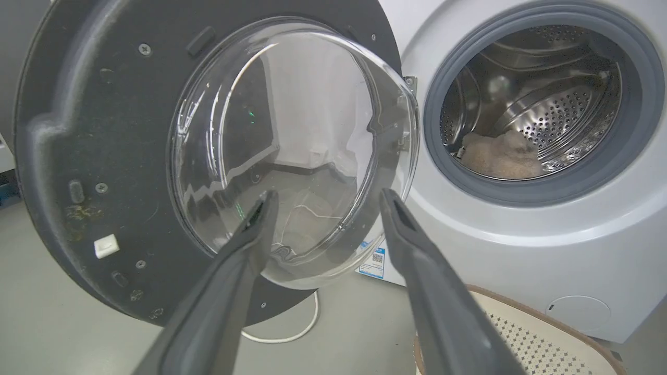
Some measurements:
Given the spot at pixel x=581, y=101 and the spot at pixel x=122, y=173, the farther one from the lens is the spot at pixel x=581, y=101.
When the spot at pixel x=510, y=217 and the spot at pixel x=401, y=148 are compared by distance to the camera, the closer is the spot at pixel x=401, y=148.
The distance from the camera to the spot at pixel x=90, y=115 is 17.1 cm.
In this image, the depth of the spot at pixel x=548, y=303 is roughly 53.0 cm.
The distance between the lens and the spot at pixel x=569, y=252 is 46.4 cm.
